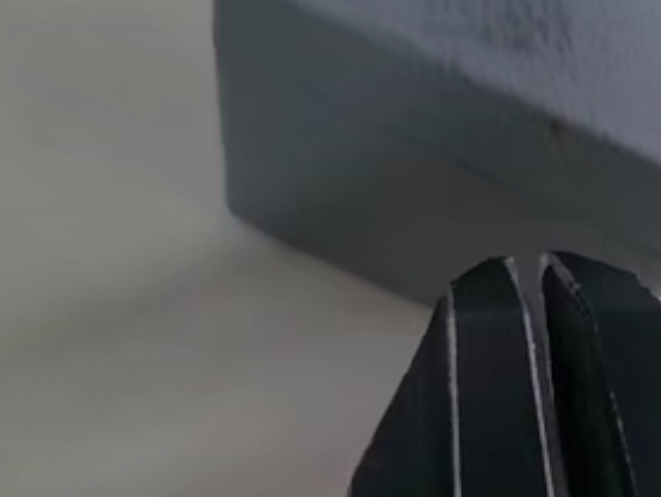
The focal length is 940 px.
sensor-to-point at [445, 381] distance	7.2 cm
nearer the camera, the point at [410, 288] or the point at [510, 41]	the point at [510, 41]
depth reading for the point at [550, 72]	11.4 cm
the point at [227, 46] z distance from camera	13.2 cm
